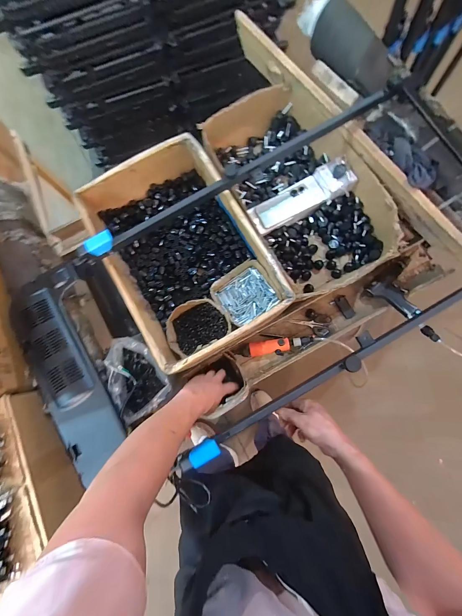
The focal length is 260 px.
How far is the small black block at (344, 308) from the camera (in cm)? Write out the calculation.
Edge pixels: (337, 296), (351, 318)
Real size ≈ 8.1 cm
Size in the image = sqrt((351 - 337)^2 + (318 - 296)^2) = 26 px
Depth = focal length * real size / size in the image = 260 * 8.1 / 26 = 81.0 cm
